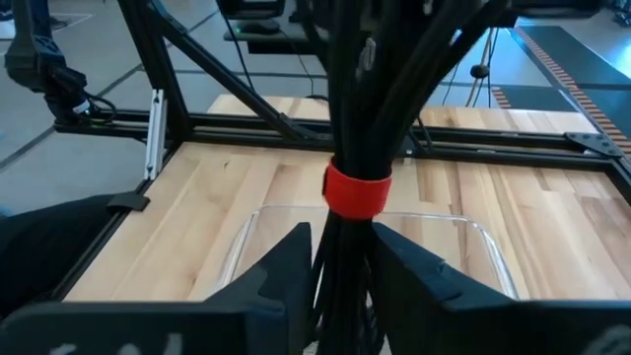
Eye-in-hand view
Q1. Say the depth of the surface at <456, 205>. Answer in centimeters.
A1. Depth: 45.9 cm.

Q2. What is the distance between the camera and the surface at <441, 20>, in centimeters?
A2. The surface at <441, 20> sits about 7.1 cm away.

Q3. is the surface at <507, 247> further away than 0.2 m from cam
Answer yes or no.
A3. yes

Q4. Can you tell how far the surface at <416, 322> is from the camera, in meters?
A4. The camera is 0.069 m from the surface at <416, 322>.

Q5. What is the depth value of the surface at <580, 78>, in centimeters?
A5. The depth is 245.6 cm.

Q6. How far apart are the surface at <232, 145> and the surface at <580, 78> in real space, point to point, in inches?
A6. Around 117.6 in.

